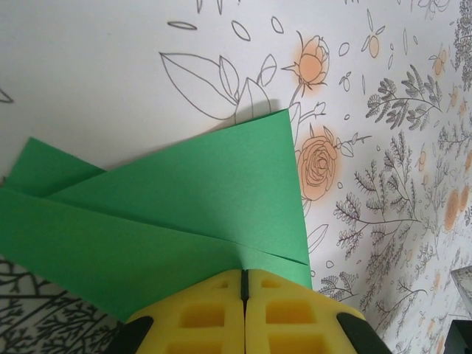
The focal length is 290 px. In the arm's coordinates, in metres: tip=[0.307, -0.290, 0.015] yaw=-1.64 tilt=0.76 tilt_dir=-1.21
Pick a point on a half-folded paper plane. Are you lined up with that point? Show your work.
Half-folded paper plane: pixel (184, 199)
Spot straight below the gripper: (239, 280)
Error right in the picture ≈ -0.019 m
Error up in the picture ≈ 0.032 m
Picture right, in the arm's axes = (cos(yaw), sin(yaw)) = (cos(-1.64), sin(-1.64)) = (-0.069, -0.998)
Picture up, in the arm's axes = (-sin(yaw), cos(yaw)) = (0.998, -0.069)
Move = error right · picture right + error up · picture up = -0.019 · (-0.069, -0.998) + 0.032 · (0.998, -0.069) = (0.033, 0.017) m
Target = tip + move = (0.307, -0.290) + (0.033, 0.017) = (0.340, -0.273) m
Length of the move = √(0.033² + 0.017²) = 0.037 m
Lined up (within 0.02 m)? 0.037 ≥ 0.02, so no
